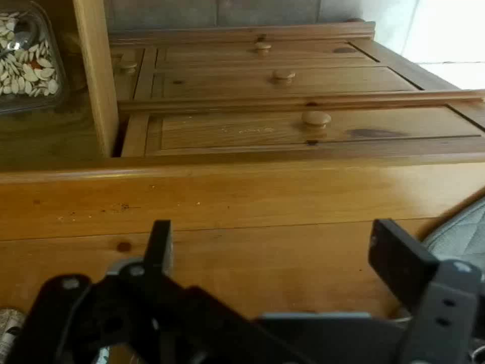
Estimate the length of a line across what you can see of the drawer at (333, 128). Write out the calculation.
Actual span ≈ 52.1 cm
Opposite edges: (144, 135), (471, 123)
Span in the image = √((471 - 144)² + (135 - 123)²) = 327 px
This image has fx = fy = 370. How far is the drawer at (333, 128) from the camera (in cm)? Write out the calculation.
Distance = focal length × actual span / span in the image = 370 × 52.1 / 327 = 59.0 cm
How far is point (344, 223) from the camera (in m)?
0.45
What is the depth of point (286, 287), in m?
0.51
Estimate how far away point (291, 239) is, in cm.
46.1
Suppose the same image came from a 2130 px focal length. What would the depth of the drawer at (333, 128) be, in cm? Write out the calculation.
Distance = focal length × actual span / span in the image = 2130 × 52.1 / 327 = 339.4 cm
